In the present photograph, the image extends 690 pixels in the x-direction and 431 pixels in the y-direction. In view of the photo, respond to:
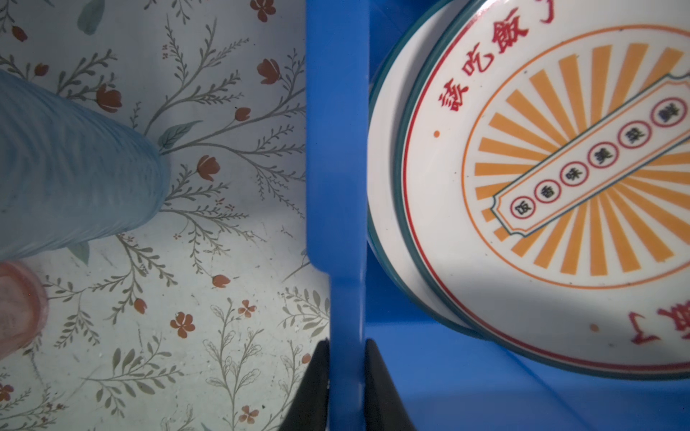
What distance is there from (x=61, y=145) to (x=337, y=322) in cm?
12.7

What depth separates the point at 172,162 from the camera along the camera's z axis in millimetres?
166

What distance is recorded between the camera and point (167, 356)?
17.4 cm

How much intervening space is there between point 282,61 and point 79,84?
0.13 metres

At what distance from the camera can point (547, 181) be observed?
139 millimetres

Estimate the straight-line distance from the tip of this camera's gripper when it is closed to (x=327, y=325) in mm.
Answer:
91

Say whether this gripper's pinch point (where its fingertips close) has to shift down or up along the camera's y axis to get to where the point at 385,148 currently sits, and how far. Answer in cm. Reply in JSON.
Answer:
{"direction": "up", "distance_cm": 8.7}

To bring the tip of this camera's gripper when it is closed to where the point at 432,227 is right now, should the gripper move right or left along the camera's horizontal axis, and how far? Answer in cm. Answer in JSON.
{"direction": "right", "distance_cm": 5.3}

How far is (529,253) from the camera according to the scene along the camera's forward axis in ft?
0.48

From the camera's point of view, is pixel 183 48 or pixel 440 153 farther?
pixel 183 48

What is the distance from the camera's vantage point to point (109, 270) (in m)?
0.17

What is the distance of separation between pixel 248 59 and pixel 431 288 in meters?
0.18

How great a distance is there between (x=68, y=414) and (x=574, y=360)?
332 millimetres

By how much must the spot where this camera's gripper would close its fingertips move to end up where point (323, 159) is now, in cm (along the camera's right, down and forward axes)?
(-0.6, -6.7, -1.9)

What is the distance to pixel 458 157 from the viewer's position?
5.57 inches

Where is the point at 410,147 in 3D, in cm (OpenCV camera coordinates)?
(3.7, -3.6, 13.7)

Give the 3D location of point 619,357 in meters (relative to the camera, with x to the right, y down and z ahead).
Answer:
(0.149, 0.072, 0.131)

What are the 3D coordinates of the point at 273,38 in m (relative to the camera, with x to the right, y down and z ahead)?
(-0.049, -0.113, 0.165)

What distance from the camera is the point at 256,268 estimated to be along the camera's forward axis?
175 millimetres

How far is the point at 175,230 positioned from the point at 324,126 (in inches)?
5.94

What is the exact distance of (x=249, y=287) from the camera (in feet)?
0.57

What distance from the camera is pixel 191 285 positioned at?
17.2 cm

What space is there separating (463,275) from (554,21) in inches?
5.19

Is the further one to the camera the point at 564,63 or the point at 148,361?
the point at 148,361

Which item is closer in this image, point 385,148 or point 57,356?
point 385,148
